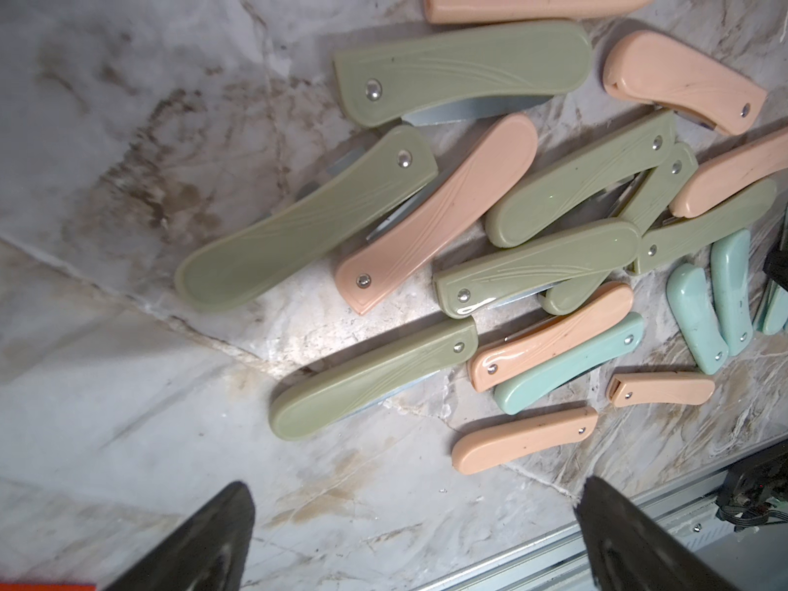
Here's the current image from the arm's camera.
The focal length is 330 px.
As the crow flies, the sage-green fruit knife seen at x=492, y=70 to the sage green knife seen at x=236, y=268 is 11.1 cm.
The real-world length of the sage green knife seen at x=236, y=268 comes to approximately 9.8 cm.
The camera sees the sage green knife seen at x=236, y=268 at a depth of 11.4 cm.
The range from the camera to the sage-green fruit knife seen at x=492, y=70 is 11.9 cm.
